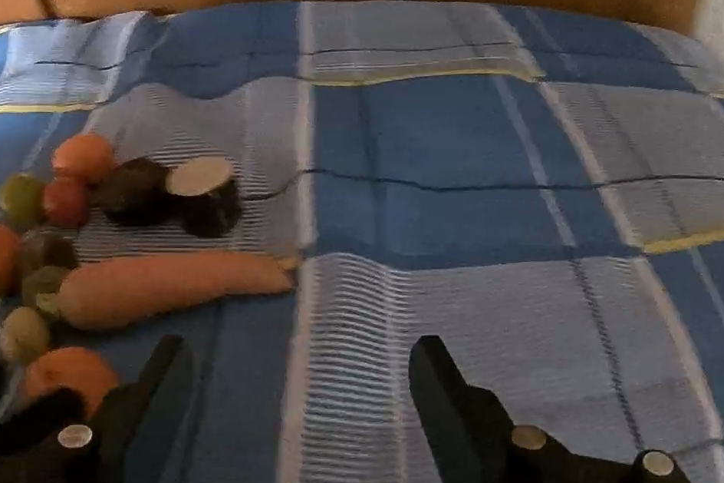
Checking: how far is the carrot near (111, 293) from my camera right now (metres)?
approx. 0.185 metres
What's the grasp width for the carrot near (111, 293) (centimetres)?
approx. 2.4 centimetres
